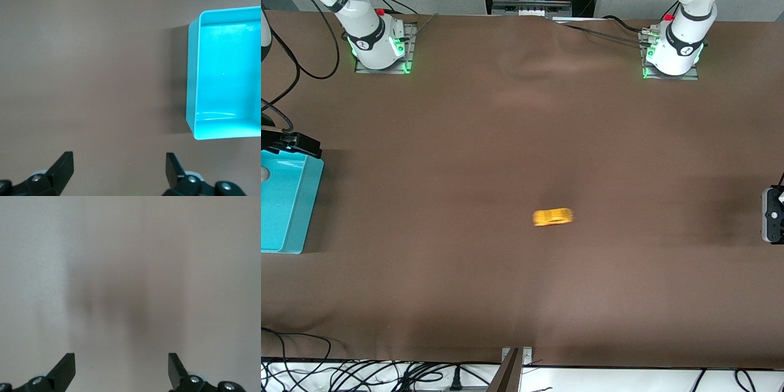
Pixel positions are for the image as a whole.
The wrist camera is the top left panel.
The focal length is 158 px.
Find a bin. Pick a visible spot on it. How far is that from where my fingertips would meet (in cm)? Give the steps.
Where the fingertips would meet: at (121, 156), depth ≈ 16.4 cm
Bin: at (191, 81), depth ≈ 45.0 cm
Ahead = object depth − fingertip depth = 45.0 − 16.4 = 28.6 cm
Right of the fingertips ≈ 18.2 cm
Down from the fingertips ≈ -10.8 cm
Total distance = √(ahead² + right² + down²) = √(28.6² + 18.2² + (-10.8)²) = 35.6 cm
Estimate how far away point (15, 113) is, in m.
0.526
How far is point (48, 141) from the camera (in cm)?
55.4
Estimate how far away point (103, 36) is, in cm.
45.6
